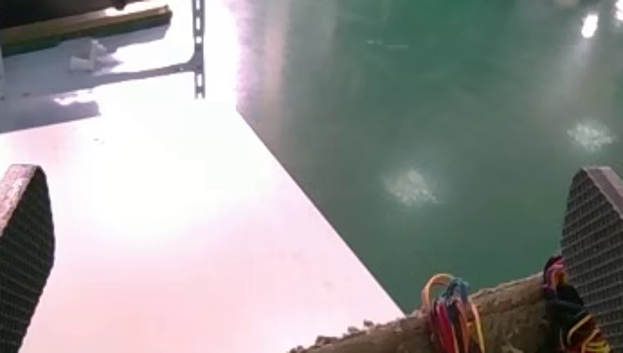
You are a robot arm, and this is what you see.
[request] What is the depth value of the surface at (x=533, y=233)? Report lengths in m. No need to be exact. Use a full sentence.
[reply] Relative to the camera, the surface at (x=533, y=233) sits at a depth of 2.10 m.
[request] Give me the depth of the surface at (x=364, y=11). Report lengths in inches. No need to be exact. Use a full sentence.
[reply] Measured from the camera, the surface at (x=364, y=11) is 123 in away.
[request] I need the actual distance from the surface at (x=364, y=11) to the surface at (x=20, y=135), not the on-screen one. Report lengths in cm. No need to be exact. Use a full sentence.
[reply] The distance from the surface at (x=364, y=11) to the surface at (x=20, y=135) is 225 cm.
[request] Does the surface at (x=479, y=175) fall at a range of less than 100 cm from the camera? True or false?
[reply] false
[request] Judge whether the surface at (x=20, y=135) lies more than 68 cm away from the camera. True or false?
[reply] true
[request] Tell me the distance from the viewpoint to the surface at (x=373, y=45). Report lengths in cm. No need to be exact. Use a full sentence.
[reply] The surface at (x=373, y=45) sits 290 cm from the camera.
